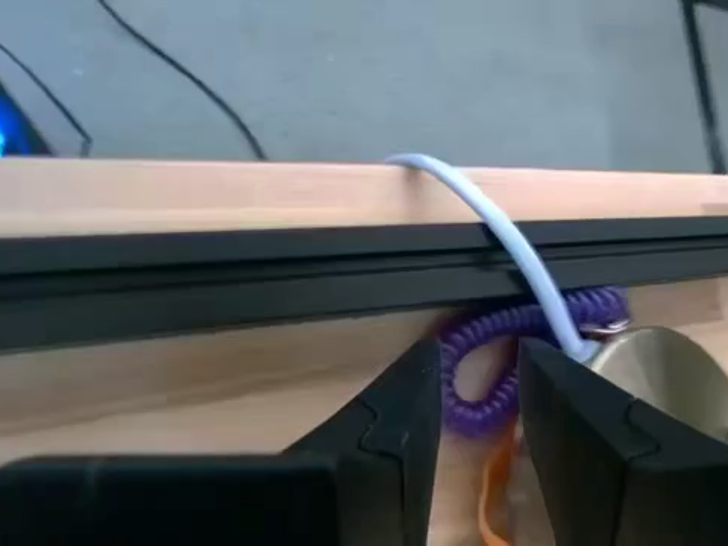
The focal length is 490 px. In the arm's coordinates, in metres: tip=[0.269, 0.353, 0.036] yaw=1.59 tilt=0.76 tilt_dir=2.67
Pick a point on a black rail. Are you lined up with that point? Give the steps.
Black rail: at (254, 251)
Where the gripper would land if lowered straight down: (434, 375)
Gap right in the image ≈ -0.051 m
Gap up in the image ≈ 0.022 m
Image right, in the arm's axes = (cos(yaw), sin(yaw)) = (cos(1.59), sin(1.59)) = (-0.019, 1.000)
Image up, in the arm's axes = (-sin(yaw), cos(yaw)) = (-1.000, -0.019)
Move = gap right * image right + gap up * image up = -0.051 * (-0.019, 1.000) + 0.022 * (-1.000, -0.019) = (-0.021, -0.051) m
Target = tip + move = (0.269, 0.353) + (-0.021, -0.051) = (0.248, 0.302) m
Distance to move = sqrt((-0.021)^2 + (-0.051)^2) = 0.055 m
Lined up (within 0.02 m)? 0.055 >= 0.02, so no
